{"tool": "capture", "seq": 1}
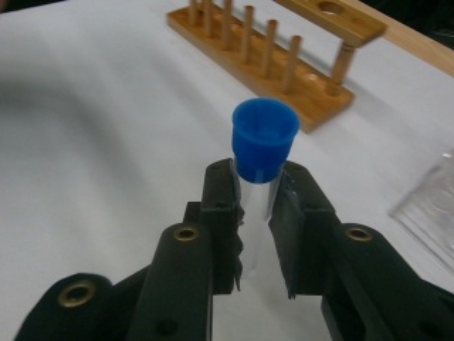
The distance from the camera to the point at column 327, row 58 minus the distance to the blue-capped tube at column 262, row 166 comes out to 291mm.
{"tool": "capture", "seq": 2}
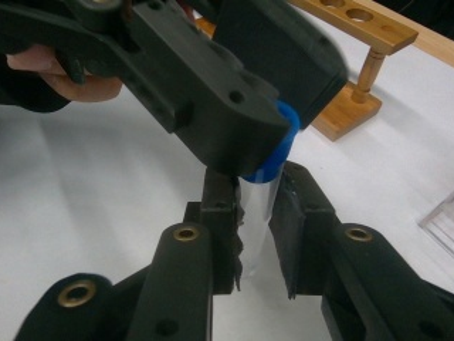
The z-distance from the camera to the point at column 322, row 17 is 269mm.
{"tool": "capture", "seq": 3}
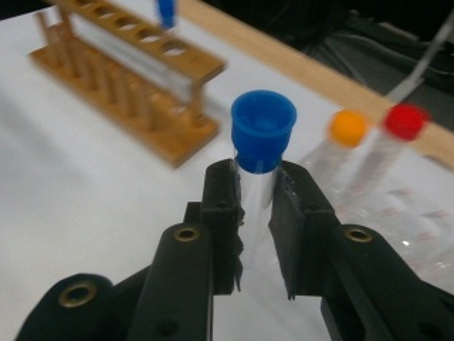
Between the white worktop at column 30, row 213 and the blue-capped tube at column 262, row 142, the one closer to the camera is the blue-capped tube.
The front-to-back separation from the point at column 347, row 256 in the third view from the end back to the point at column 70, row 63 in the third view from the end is 271mm.
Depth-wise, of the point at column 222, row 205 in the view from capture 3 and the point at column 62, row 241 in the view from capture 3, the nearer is the point at column 222, row 205 in the view from capture 3.
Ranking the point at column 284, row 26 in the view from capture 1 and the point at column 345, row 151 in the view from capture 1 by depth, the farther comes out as the point at column 284, row 26 in the view from capture 1.
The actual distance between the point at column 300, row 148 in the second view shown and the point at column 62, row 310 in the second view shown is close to 250mm.
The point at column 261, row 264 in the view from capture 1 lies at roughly 211mm from the camera.
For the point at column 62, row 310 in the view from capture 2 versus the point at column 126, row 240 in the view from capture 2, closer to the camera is the point at column 62, row 310 in the view from capture 2.
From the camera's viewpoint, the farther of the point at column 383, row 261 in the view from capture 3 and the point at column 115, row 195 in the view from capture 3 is the point at column 115, row 195 in the view from capture 3.
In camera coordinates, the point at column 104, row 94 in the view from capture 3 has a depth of 307mm.
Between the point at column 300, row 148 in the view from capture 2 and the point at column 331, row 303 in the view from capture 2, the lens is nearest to the point at column 331, row 303 in the view from capture 2.
